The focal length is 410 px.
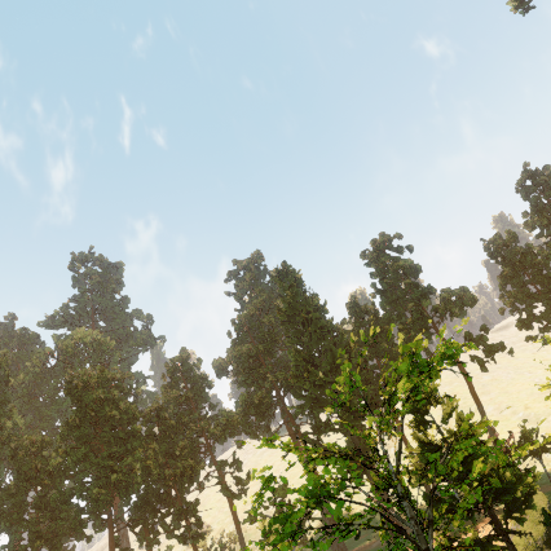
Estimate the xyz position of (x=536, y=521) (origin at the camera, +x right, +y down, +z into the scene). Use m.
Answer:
(16.68, 15.78, 25.58)

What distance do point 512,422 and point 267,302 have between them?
38622 millimetres

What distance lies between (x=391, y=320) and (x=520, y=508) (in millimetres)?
26830

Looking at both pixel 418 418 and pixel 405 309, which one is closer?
pixel 418 418

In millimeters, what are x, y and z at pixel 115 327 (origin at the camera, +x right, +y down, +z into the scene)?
(-27883, 9324, 74288)

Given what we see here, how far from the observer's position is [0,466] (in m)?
47.6

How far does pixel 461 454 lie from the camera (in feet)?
54.2

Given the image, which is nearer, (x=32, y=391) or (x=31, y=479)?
(x=31, y=479)

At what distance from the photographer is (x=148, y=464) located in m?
43.0

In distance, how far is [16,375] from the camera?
68.1 m

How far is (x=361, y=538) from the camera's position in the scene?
45.6 metres

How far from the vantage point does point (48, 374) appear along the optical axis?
2601 inches

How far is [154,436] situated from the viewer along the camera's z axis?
4825cm

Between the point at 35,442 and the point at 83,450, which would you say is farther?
the point at 35,442

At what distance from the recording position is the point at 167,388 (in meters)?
54.7

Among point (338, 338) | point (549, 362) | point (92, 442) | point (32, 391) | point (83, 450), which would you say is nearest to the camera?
point (83, 450)

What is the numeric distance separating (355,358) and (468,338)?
42.3ft

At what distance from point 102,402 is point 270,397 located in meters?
17.9

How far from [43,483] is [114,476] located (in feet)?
28.7

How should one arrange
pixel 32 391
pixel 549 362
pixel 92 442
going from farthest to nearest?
1. pixel 549 362
2. pixel 32 391
3. pixel 92 442

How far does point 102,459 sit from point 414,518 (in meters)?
35.7

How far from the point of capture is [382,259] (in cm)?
4853

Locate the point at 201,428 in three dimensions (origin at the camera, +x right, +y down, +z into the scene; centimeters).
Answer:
(-836, 1754, 4763)
